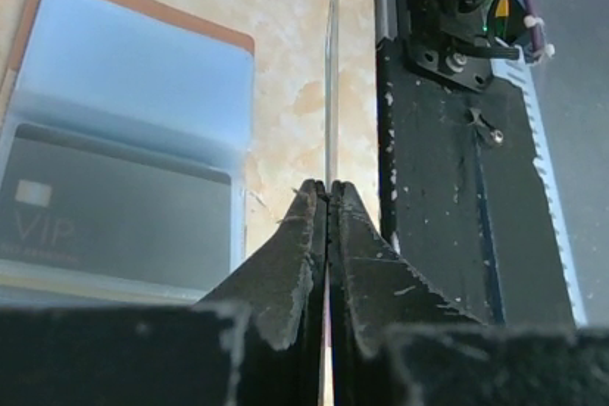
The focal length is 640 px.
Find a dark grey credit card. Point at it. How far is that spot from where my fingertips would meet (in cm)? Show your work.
Where the fingertips would meet: at (328, 196), depth ≈ 14.9 cm
Dark grey credit card: at (112, 209), depth ≈ 23.1 cm
Forward = object depth − fingertip depth = 23.1 − 14.9 = 8.2 cm
Right of the fingertips ≈ -7.9 cm
Down from the fingertips ≈ 1.6 cm
Distance = √(forward² + right² + down²) = √(8.2² + (-7.9)² + 1.6²) = 11.5 cm
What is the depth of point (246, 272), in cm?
9.1
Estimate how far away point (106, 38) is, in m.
0.264
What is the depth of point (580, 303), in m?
0.354
